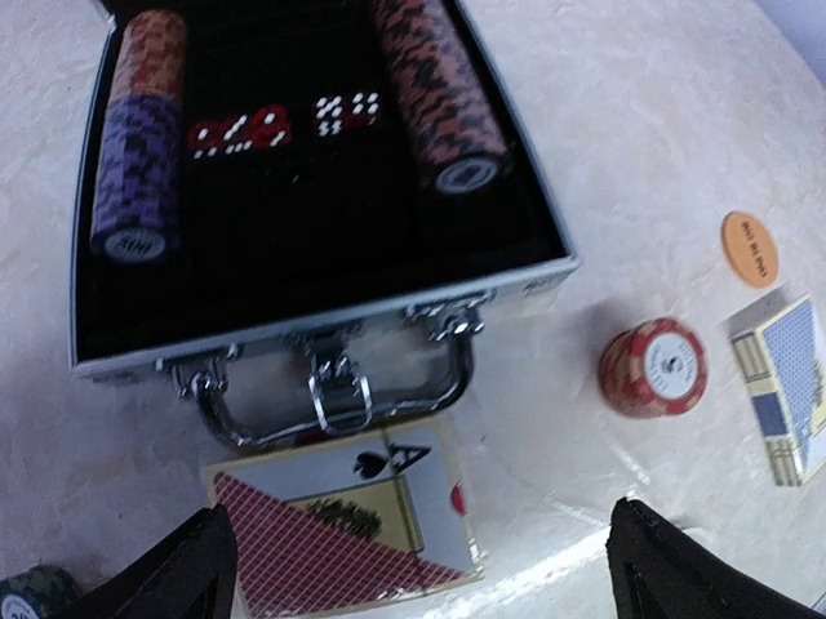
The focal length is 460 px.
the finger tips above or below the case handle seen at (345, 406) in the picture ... below
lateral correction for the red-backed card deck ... left
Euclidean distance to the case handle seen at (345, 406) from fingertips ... 7.6 cm
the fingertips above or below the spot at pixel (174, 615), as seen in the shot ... above
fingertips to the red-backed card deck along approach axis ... 3.6 cm
